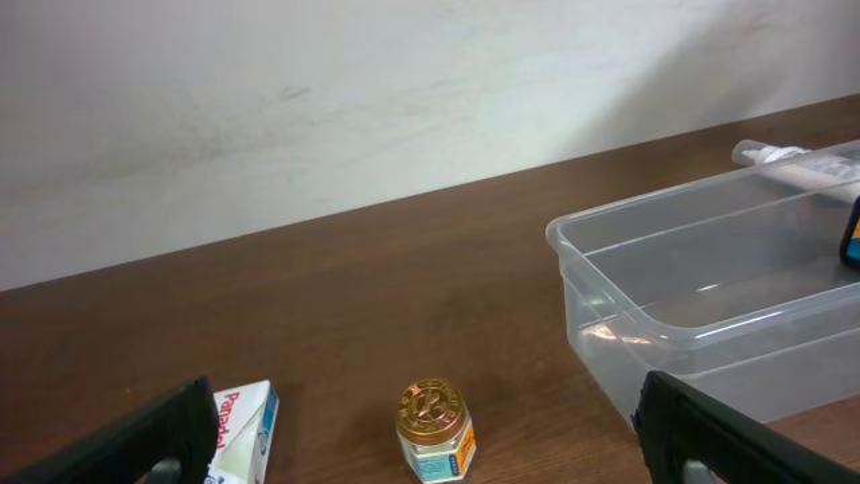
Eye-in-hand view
Where do I need to move, side to side and up and down, to be pointing at the container near (434, 418)? 0.2 centimeters to the right / 11.7 centimeters down
Please estimate how far the container near (434, 418) lies ahead of the gripper tips along its pointing axis. 9.9 centimeters
